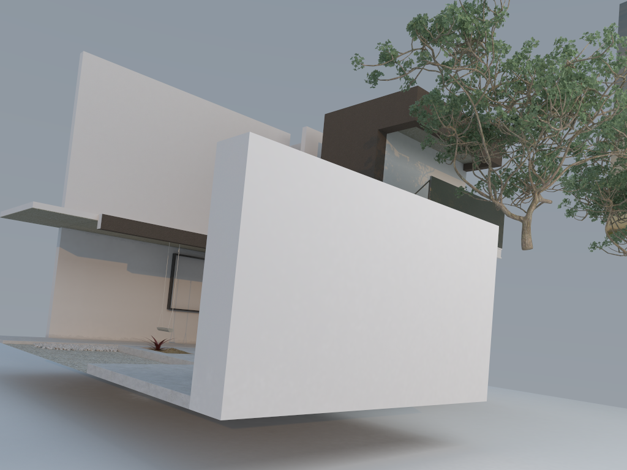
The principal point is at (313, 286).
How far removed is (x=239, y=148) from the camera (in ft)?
14.9

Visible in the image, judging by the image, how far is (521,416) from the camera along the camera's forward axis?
10589 millimetres

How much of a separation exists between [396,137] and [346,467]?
28.1 ft

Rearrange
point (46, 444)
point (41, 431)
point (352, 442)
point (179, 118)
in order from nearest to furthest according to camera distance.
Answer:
point (46, 444) < point (41, 431) < point (352, 442) < point (179, 118)

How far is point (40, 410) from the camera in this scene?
705cm

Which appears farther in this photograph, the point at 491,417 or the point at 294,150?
the point at 491,417

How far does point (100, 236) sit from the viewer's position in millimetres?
11223

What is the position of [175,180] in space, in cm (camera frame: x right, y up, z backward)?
(-316, 243, -1238)

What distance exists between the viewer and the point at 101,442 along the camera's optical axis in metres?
5.78

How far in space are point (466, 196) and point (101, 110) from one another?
8.04 meters

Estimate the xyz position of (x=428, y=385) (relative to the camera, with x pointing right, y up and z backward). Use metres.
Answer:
(1.33, -1.15, -6.25)

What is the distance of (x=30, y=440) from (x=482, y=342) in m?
5.42

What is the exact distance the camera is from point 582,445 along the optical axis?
814 centimetres

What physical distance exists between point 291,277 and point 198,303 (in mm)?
8436

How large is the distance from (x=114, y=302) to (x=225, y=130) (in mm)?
4984

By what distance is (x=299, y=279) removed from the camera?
4857 millimetres

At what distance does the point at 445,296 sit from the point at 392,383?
1.35 meters

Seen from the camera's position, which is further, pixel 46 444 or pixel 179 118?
pixel 179 118

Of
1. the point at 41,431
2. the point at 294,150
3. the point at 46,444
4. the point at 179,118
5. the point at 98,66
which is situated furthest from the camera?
the point at 179,118

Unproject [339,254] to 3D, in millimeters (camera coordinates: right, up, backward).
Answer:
(251, 306, -5208)

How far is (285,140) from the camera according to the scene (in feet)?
48.0

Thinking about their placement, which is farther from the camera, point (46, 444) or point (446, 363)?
point (446, 363)

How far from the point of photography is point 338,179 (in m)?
5.18
